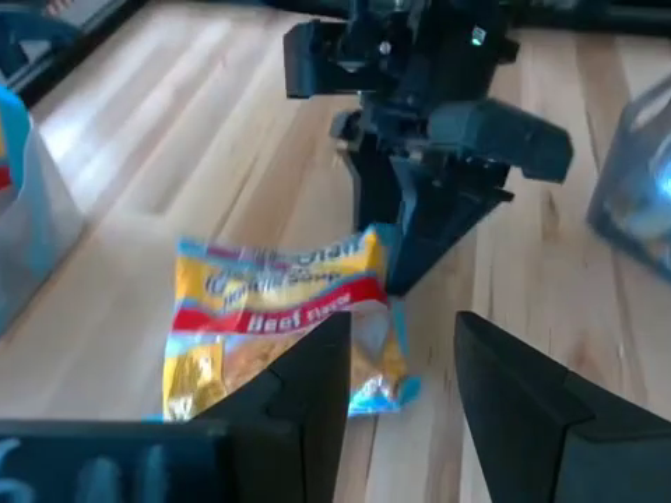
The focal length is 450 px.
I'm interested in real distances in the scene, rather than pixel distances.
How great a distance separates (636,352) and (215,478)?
0.279 metres

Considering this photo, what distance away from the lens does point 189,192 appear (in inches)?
13.88

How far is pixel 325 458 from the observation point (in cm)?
7.1

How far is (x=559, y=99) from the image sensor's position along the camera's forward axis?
1.315 ft

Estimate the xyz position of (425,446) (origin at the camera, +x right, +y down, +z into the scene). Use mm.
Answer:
(45, 98, 224)

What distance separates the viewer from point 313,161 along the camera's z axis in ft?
1.201

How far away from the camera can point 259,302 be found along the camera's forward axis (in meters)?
0.238

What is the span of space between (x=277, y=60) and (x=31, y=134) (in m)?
0.260

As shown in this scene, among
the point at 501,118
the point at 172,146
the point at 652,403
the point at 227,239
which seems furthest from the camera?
the point at 172,146

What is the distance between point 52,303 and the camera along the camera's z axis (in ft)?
0.967

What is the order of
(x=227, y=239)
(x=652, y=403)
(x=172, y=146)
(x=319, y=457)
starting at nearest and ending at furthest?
(x=319, y=457) < (x=652, y=403) < (x=227, y=239) < (x=172, y=146)

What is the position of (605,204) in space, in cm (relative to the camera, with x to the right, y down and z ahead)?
(17.9, -3.1, 28.7)

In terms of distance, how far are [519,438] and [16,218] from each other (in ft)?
0.990

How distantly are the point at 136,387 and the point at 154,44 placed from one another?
0.397 metres

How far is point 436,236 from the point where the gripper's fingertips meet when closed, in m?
0.129

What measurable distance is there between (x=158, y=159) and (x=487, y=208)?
27.4 cm

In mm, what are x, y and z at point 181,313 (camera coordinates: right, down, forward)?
(-82, 33, 247)

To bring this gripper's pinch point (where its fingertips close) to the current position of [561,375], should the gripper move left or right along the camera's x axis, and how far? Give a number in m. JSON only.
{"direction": "right", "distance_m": 0.019}

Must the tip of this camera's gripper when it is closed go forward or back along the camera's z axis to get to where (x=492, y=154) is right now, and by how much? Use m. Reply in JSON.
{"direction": "forward", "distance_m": 0.058}

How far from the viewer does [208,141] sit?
390 millimetres

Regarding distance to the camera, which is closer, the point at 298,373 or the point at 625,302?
the point at 298,373

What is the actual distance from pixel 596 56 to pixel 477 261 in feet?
1.010

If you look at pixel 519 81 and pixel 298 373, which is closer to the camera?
pixel 298 373

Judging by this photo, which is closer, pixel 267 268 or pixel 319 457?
pixel 319 457

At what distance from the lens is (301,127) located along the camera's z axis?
1.296 feet

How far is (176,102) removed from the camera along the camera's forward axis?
42.9 cm

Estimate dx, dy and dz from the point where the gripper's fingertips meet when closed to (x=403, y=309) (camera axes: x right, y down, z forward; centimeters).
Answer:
(2.0, 1.3, 14.5)
